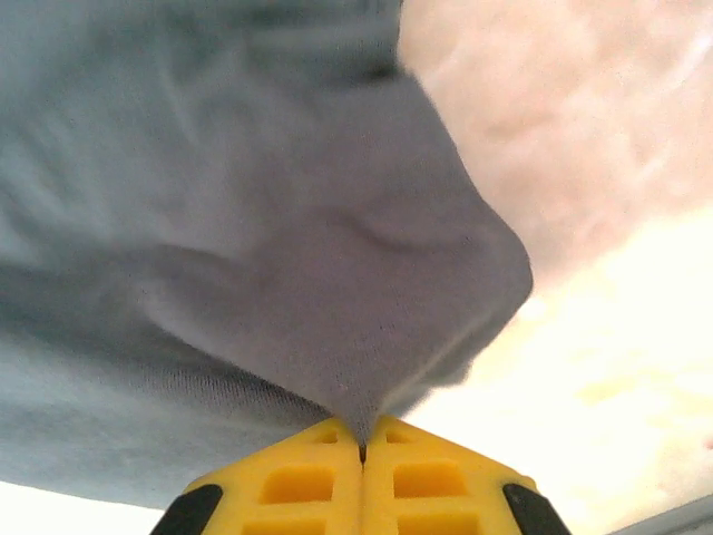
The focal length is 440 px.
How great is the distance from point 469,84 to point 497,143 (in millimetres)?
18

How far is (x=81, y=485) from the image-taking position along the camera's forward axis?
14.6 cm

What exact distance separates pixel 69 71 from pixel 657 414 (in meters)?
0.204

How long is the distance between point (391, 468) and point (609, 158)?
0.107 meters

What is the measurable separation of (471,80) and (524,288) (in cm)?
6.1

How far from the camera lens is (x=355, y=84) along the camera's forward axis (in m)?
0.122

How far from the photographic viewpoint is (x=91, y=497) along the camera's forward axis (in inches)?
5.80

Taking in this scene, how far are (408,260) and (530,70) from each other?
6.2cm

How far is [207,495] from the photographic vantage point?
0.061 metres

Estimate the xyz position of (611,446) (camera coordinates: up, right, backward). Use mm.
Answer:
(-56, 82, -140)

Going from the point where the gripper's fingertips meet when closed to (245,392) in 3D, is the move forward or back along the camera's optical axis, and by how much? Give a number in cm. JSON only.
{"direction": "forward", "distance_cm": 3.3}

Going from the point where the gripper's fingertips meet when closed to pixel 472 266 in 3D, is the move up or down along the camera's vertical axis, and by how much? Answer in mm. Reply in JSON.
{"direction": "up", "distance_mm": 37}

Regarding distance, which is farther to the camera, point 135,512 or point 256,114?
point 135,512

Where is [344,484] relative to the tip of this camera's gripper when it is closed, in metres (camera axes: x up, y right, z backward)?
(0.004, -0.002, 0.029)

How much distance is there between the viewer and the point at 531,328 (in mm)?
134

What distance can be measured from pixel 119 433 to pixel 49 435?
0.023 meters

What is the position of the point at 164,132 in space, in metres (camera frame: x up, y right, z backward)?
(0.040, -0.055, -0.124)

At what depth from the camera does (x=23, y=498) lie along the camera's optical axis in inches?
5.74

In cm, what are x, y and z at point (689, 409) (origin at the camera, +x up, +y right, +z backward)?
(-4.4, 10.6, -13.8)

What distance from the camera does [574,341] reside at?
134 millimetres

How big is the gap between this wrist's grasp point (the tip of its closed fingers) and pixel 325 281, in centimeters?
4.7

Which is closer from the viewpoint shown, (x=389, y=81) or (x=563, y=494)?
(x=389, y=81)

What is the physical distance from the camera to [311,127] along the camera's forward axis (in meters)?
0.124

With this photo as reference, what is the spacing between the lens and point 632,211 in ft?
0.416
